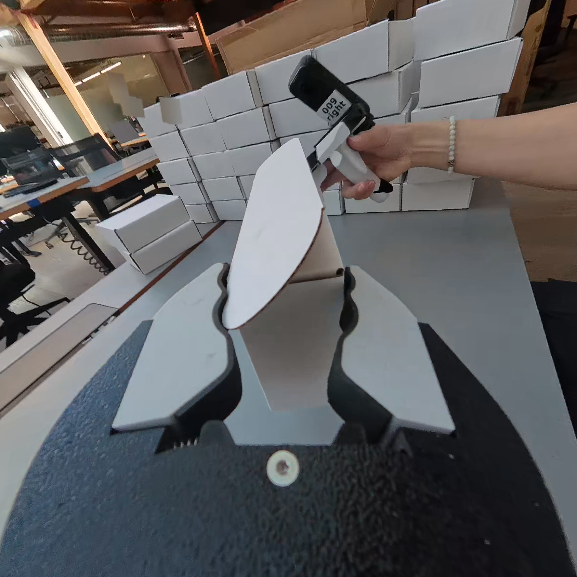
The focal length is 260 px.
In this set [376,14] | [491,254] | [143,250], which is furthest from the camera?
[376,14]

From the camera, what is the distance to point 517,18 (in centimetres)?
30.9

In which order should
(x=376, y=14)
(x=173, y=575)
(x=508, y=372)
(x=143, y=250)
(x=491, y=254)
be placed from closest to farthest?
(x=173, y=575), (x=508, y=372), (x=491, y=254), (x=143, y=250), (x=376, y=14)

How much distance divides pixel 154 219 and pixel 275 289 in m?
0.548

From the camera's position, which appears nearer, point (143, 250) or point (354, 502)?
point (354, 502)

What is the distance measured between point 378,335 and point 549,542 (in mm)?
51

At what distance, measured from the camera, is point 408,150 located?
0.342 metres

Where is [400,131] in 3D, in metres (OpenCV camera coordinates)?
(0.139, -0.196, 0.328)

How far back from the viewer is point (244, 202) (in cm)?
61.6

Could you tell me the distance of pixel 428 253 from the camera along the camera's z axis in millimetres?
396

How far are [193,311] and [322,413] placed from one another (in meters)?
0.203

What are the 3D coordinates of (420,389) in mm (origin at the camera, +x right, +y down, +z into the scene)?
(34, 26, 68)

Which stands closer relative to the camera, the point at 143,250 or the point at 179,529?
the point at 179,529

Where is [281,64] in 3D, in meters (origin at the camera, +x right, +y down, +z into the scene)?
(-0.011, -0.356, 0.416)

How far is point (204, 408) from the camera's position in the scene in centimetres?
6.6

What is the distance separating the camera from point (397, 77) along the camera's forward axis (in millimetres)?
378

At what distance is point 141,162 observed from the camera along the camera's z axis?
5.846 feet

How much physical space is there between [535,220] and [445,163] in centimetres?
172.5

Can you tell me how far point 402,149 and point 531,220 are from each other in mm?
1763

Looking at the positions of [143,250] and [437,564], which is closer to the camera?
[437,564]

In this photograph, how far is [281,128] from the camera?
1.581 feet

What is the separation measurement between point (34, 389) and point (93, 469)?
462mm

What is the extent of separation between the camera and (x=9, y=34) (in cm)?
457.7
